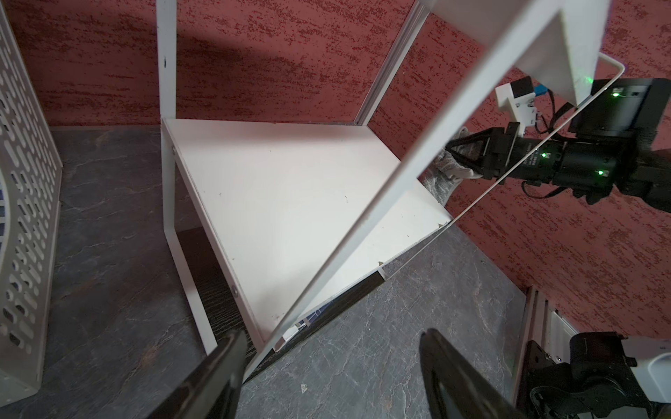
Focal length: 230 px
The distance from the camera to the spot at pixel (590, 139) is 299 mm.
Comparing the spot at pixel (219, 47) with the spot at pixel (124, 375), the object at greater depth is the spot at pixel (219, 47).
Relative to the spot at pixel (246, 218), the spot at pixel (222, 38) is further back by 253 mm.
distance from the spot at pixel (346, 192) to the spot at pixel (590, 139) is roughly 322 mm
